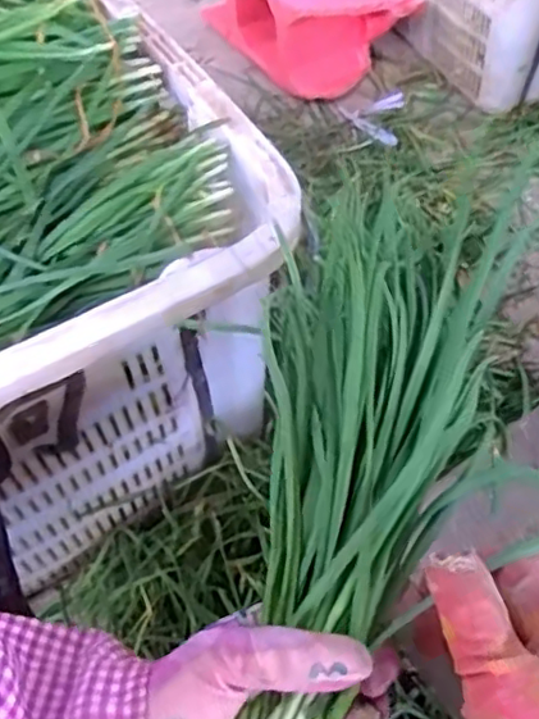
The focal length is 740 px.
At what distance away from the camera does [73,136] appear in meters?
0.58

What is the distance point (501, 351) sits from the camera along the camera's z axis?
0.86 metres

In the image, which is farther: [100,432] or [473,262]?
[473,262]

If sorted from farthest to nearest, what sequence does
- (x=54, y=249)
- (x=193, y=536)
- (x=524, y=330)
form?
(x=524, y=330) > (x=193, y=536) > (x=54, y=249)

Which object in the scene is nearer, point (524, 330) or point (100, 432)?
point (100, 432)

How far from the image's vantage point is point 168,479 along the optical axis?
67.5 centimetres

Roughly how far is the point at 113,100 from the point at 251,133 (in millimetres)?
120

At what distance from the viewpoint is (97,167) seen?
1.884 ft

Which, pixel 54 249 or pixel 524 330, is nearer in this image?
pixel 54 249

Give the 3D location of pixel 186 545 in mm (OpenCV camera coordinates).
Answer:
(-70, 162, 641)

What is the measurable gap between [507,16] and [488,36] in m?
0.04

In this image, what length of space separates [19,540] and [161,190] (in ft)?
0.98

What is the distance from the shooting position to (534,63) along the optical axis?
1044 mm

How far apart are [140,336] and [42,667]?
0.684ft

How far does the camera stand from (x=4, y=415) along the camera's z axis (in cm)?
48.2

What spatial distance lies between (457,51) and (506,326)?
470 mm

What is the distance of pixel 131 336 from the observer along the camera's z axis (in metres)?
0.46

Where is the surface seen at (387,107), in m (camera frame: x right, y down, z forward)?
(0.182, -0.379, 1.118)

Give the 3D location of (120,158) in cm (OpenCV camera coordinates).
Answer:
(-11.1, -15.3, 58.3)

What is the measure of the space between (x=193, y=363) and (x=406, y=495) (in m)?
0.29

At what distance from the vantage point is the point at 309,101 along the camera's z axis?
3.686 feet

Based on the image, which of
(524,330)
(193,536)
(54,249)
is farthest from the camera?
(524,330)

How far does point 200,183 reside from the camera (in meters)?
0.54
